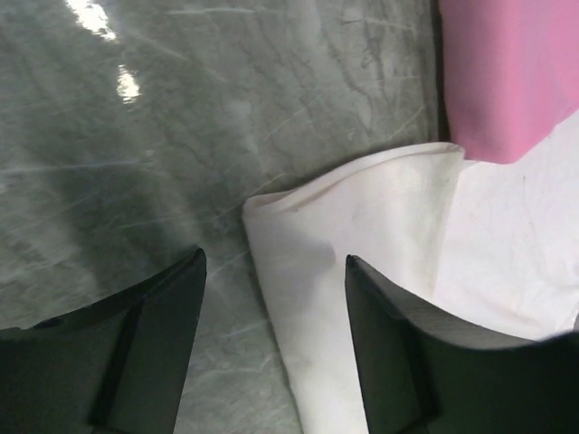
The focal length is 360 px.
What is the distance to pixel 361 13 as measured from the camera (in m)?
0.151

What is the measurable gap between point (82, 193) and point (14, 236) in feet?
0.082

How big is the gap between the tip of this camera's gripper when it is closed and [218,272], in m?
0.028

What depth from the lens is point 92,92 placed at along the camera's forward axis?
114 millimetres

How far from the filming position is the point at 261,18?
13.2cm

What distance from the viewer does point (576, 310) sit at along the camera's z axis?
1.317 ft

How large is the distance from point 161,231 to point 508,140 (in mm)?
162

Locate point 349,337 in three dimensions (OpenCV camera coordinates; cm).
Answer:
(3.5, 6.8, 20.2)

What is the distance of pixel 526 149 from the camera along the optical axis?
172 millimetres

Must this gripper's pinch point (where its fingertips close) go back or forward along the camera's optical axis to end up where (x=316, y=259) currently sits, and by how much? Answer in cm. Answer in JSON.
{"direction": "forward", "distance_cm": 2.2}

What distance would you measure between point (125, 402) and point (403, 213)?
0.495 feet

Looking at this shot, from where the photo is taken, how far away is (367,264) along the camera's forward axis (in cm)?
13.0

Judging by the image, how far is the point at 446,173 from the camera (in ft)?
0.575

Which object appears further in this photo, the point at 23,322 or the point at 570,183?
the point at 570,183

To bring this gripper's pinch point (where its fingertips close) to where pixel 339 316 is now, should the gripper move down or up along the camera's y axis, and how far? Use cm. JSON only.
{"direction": "down", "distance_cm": 3.5}

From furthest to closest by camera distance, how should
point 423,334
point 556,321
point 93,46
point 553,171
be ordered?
1. point 556,321
2. point 553,171
3. point 93,46
4. point 423,334

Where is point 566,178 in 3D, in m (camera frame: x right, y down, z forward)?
(0.228, -0.033, 0.286)

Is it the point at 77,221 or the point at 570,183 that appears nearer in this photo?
the point at 77,221

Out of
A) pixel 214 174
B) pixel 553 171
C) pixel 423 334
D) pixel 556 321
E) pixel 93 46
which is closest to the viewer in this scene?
pixel 423 334

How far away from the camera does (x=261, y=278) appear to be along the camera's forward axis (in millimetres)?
169

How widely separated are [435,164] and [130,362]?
155 millimetres

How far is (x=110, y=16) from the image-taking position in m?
0.109

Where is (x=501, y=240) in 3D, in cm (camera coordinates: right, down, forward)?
(16.5, 1.6, 27.1)

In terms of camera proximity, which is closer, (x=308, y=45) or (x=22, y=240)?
(x=22, y=240)

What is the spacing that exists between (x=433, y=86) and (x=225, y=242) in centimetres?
13.6

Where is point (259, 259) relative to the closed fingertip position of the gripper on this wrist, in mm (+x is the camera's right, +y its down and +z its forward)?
(-7, 1, 13)

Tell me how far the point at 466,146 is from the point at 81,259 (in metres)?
0.182
